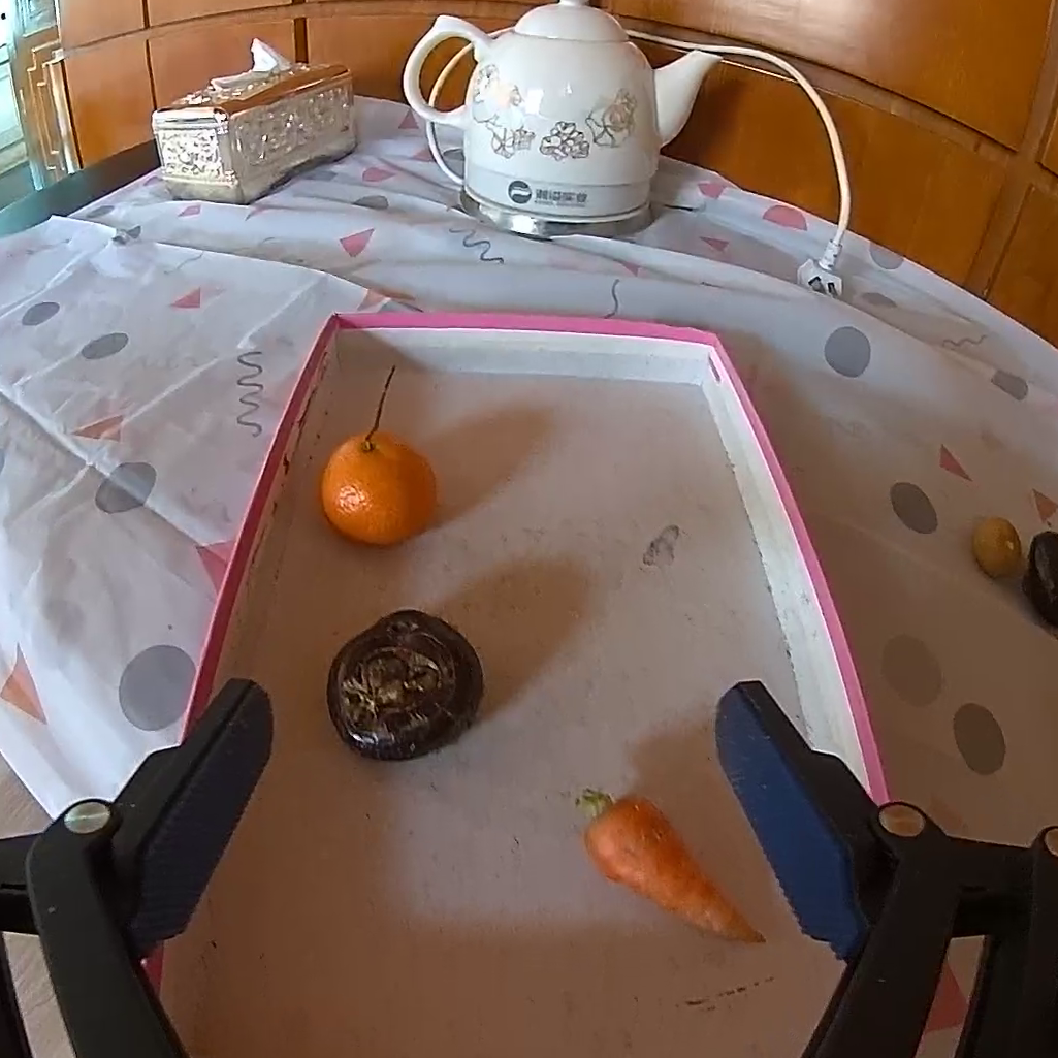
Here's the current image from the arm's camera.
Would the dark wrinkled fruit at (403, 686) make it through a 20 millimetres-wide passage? no
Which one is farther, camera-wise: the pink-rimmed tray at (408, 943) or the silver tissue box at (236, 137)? the silver tissue box
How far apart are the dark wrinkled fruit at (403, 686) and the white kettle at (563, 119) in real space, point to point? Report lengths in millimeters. ~376 millimetres
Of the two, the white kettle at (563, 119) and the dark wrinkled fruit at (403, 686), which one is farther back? the white kettle
